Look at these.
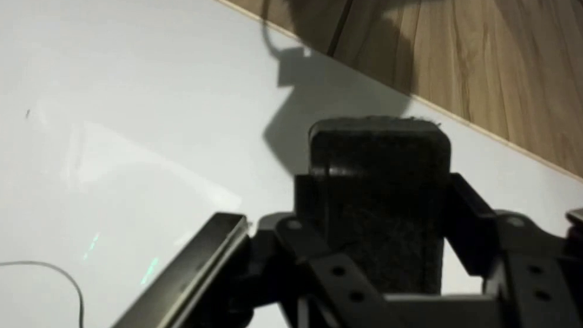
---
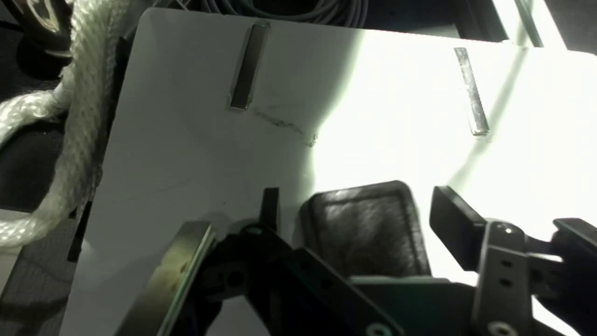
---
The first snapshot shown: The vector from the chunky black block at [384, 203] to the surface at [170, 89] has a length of 15.3 inches.
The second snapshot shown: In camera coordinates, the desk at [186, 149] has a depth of 7.7 inches.
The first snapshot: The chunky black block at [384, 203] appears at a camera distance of 6.1 inches.
